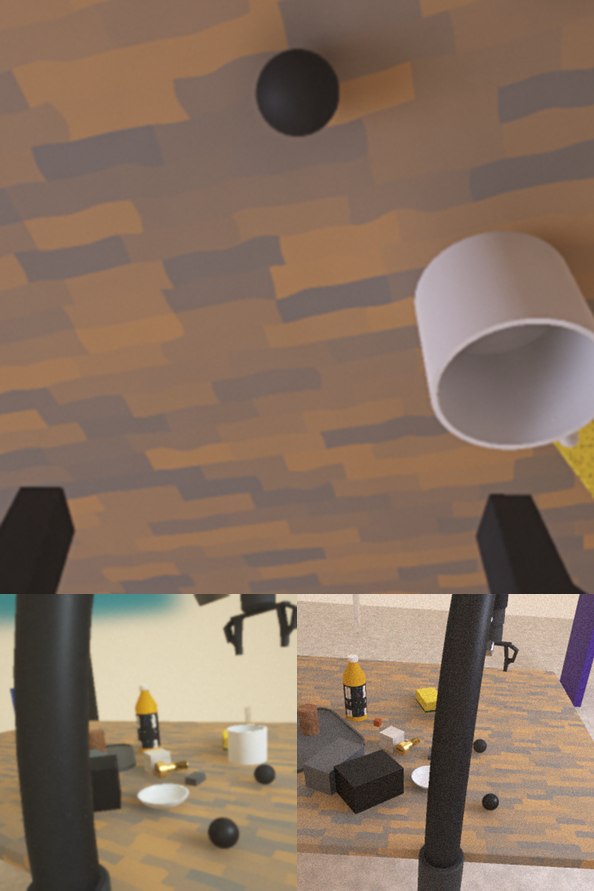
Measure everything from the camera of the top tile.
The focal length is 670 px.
Need depth of the mug at (511, 364) from the camera. Round it.
Answer:
The mug at (511, 364) is at a depth of 42 centimetres.
What's the length of the vector from the ball at (297, 92) to the mug at (511, 364)? Round it.
Answer:
The ball at (297, 92) and the mug at (511, 364) sit about 22 centimetres from each other.
In terms of depth, which comes first from the camera: the ball at (297, 92) or the point at (485, 158)?
Answer:
Of the ball at (297, 92) and the point at (485, 158), nearest the camera position is the ball at (297, 92).
